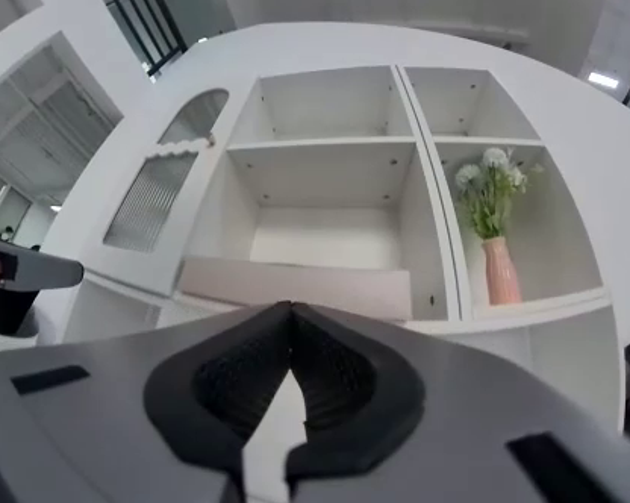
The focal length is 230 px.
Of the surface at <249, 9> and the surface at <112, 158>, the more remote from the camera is the surface at <249, 9>.
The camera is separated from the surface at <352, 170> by 466 millimetres.
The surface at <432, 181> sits 340 millimetres from the camera.
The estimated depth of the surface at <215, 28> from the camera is 2613 millimetres.
